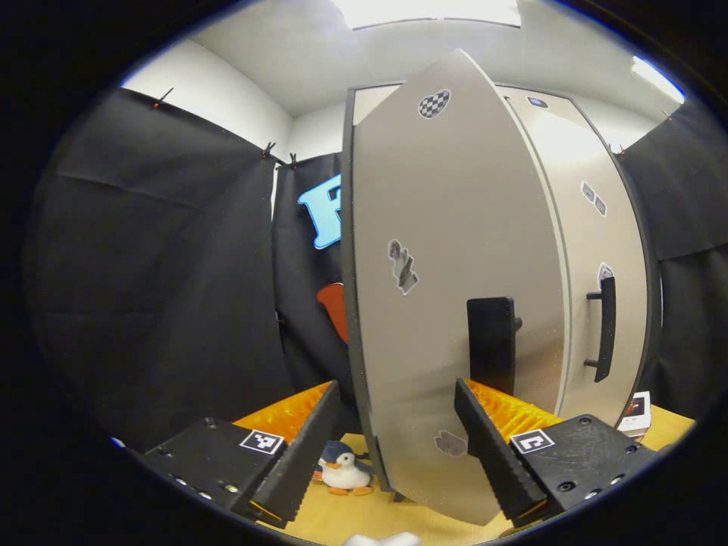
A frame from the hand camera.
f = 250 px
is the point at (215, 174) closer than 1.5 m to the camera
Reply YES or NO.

YES

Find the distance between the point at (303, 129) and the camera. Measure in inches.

58 in

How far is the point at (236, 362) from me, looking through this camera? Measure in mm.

711 mm

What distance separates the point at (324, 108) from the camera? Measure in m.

1.44 m

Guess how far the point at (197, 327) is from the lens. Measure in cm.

61 cm

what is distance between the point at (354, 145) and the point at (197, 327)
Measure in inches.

27 in

